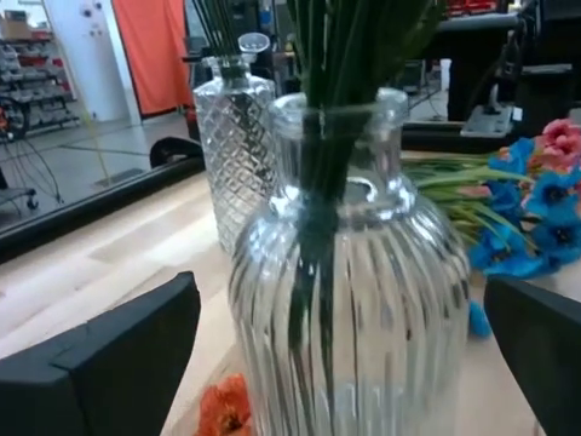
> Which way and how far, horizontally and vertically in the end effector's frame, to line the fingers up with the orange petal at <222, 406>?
4.5 centimetres to the left; 6.6 centimetres down
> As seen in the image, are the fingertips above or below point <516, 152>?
below
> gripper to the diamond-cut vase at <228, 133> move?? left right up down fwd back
6.3 centimetres to the left; 2.2 centimetres up; 16.0 centimetres forward
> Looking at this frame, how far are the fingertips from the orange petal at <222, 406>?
8.3 centimetres
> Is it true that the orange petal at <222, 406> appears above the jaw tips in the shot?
no
